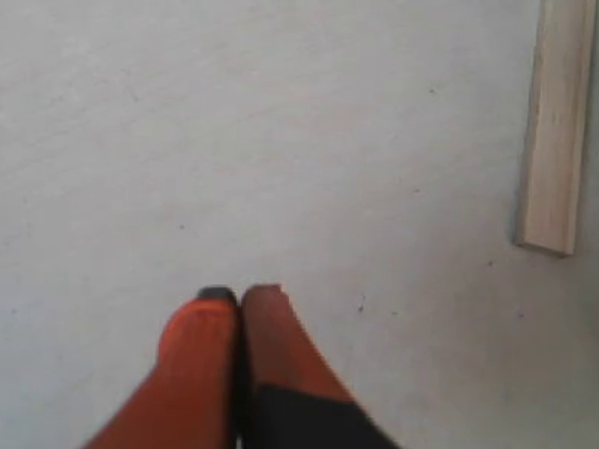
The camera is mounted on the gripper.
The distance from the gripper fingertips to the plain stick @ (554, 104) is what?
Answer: approx. 6.6 inches
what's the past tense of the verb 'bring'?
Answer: the past tense of 'bring' is 'brought'.
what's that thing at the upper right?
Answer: a flat strip of light wood
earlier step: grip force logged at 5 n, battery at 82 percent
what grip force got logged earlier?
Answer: the grip force was logged at 5 n.
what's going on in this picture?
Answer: an orange and black gripper is pointing over a pale, speckled surface with a strip of light wood off to one side.
